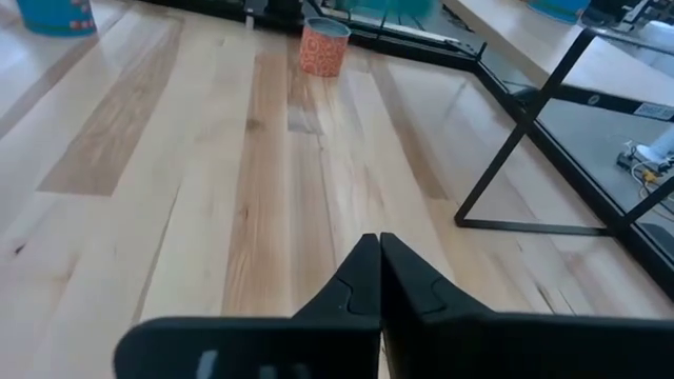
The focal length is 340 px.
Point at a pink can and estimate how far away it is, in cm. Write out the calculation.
Location: (326, 35)
Opposite edges: (302, 41), (344, 52)
Size in pixels = sqrt((344 - 302)^2 + (52 - 41)^2) = 43 px
Actual size ≈ 5.8 cm
Distance = focal length * actual size / size in pixels = 340 * 5.8 / 43 = 45.9 cm
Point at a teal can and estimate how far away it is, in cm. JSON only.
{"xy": [55, 17], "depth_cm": 37.0}
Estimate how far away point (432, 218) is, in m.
0.320
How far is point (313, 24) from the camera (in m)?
0.467
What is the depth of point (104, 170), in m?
0.265
